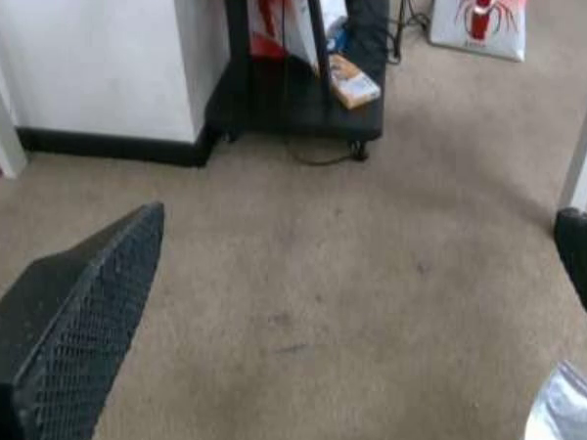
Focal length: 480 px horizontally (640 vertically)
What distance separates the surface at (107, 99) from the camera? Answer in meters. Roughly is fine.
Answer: 1.09
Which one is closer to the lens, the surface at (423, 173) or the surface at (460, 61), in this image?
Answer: surface at (423, 173)
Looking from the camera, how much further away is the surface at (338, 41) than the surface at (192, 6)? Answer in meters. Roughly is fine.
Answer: 0.27
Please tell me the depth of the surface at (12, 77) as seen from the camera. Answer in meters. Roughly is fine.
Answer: 1.10
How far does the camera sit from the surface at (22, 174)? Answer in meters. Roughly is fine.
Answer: 1.14
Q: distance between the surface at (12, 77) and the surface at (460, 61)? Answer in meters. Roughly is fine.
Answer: 1.20
